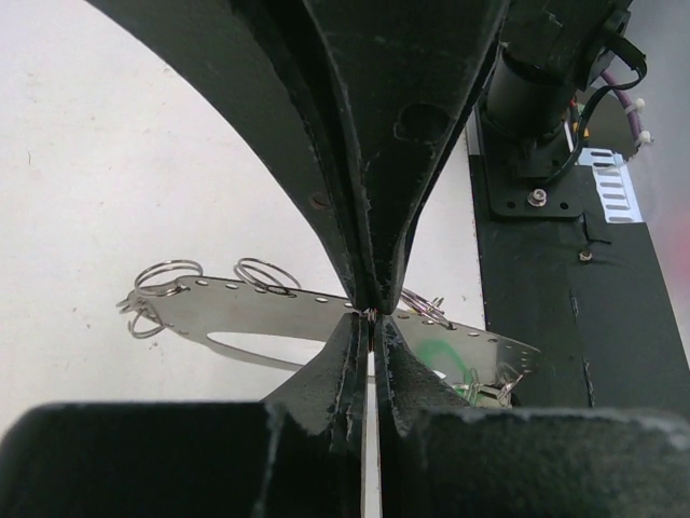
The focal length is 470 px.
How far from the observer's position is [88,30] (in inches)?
18.38

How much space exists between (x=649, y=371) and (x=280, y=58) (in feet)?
1.043

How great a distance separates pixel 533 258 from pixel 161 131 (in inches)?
12.46

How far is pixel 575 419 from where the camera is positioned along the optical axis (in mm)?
32

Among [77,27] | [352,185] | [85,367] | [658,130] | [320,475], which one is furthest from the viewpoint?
[77,27]

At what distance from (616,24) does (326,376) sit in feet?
0.924

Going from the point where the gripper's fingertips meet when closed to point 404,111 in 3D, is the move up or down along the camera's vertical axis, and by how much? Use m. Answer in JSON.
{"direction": "up", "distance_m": 0.040}

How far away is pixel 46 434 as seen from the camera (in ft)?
0.111

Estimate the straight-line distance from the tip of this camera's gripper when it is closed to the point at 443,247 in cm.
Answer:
19.8

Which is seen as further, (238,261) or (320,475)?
(238,261)

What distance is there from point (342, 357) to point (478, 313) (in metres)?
0.229

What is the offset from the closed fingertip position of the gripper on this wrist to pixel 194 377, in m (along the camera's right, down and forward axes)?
(-0.105, 0.057, 0.159)

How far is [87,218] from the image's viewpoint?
37.0 centimetres

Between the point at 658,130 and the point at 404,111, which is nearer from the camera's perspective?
the point at 404,111

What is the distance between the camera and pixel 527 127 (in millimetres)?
342

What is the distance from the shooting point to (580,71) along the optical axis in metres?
0.286

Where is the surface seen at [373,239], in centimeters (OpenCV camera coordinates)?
(0.6, -0.4, 10.1)

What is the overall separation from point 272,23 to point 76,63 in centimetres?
48.4

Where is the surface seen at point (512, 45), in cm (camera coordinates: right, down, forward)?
(10.7, -13.6, 29.1)

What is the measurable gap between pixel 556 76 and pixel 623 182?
11.6 centimetres

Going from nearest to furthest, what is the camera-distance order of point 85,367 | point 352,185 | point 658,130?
1. point 352,185
2. point 85,367
3. point 658,130

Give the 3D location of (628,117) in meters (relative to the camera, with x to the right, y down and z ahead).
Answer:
(0.240, -0.120, 0.378)

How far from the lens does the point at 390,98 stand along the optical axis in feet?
0.216

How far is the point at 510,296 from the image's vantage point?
31.5 cm

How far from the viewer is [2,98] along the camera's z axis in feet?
1.423

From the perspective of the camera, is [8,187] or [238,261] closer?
[238,261]

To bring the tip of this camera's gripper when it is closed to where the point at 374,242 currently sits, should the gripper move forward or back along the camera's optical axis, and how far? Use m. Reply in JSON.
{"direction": "back", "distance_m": 0.046}
